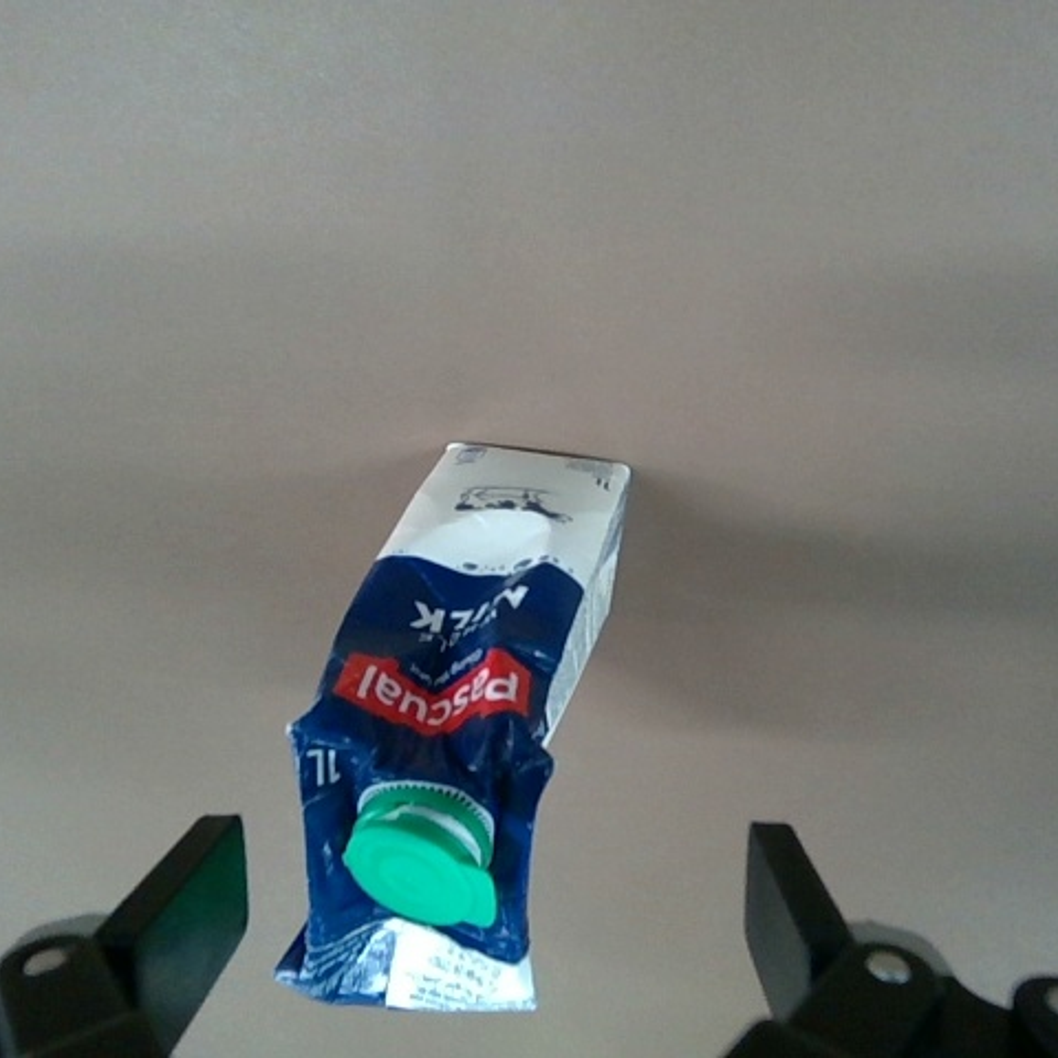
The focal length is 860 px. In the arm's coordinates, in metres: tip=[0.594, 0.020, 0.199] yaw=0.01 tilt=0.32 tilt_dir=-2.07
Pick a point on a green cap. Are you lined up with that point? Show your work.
Green cap: pixel (419, 843)
Going straight down, the gripper lands at: (523, 778)
Gap right in the picture ≈ -0.018 m
Gap up in the picture ≈ -0.006 m
Picture right, in the arm's axes = (cos(yaw), sin(yaw)) = (cos(0.01), sin(0.01)) = (1.000, 0.010)
Picture up, in the arm's axes = (-sin(yaw), cos(yaw)) = (-0.010, 1.000)
Move = gap right × picture right + gap up × picture up = -0.018 × (1.000, 0.010) + (-0.006) × (-0.010, 1.000) = (-0.018, -0.006) m
Goal = tip + move = (0.594, 0.020) + (-0.018, -0.006) = (0.576, 0.014) m
Distance to move = √((-0.018)² + (-0.006)²) = 0.019 m
Lined up (within 0.02 m)? 0.019 < 0.02, so yes
